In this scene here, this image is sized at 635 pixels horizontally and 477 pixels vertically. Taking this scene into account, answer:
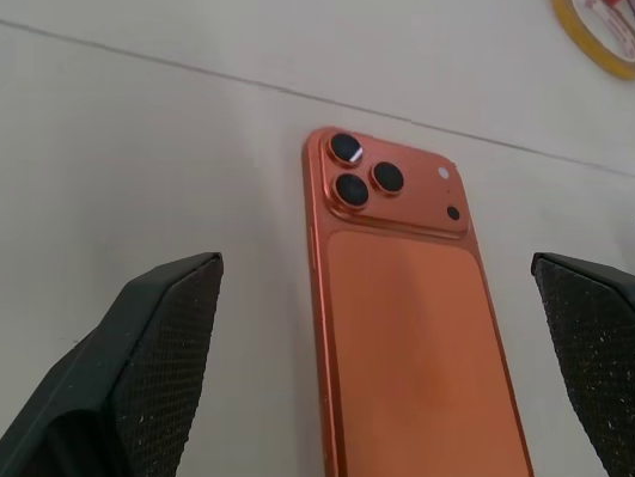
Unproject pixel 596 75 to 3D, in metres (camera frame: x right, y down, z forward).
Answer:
(0.226, -0.132, 0.367)

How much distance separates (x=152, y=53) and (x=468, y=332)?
160 mm

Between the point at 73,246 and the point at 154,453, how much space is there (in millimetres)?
86

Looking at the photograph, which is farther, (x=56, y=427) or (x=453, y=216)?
(x=453, y=216)

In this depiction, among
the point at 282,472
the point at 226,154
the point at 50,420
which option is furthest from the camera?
the point at 226,154

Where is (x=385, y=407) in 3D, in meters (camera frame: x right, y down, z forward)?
(0.021, 0.053, 0.148)

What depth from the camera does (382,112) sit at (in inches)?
8.86

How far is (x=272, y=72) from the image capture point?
20.4cm

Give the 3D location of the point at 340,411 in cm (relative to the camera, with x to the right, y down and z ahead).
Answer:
(0.7, 5.2, 14.1)

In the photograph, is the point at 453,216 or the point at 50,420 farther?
the point at 453,216

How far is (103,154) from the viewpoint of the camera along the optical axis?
0.502ft

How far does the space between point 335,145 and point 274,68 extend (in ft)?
0.164

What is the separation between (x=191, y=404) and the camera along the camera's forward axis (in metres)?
0.084

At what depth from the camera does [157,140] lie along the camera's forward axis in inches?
6.45

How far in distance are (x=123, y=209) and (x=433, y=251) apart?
0.375 feet

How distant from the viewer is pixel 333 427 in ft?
0.457

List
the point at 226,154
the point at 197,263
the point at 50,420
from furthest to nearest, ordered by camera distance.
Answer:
the point at 226,154 > the point at 197,263 > the point at 50,420

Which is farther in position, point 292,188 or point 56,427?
point 292,188

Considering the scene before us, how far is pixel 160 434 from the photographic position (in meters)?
0.071

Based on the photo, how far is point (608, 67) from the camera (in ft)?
1.243

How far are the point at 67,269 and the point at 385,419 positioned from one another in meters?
0.103

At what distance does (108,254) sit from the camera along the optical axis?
0.139m

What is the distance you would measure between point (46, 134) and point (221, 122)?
59mm
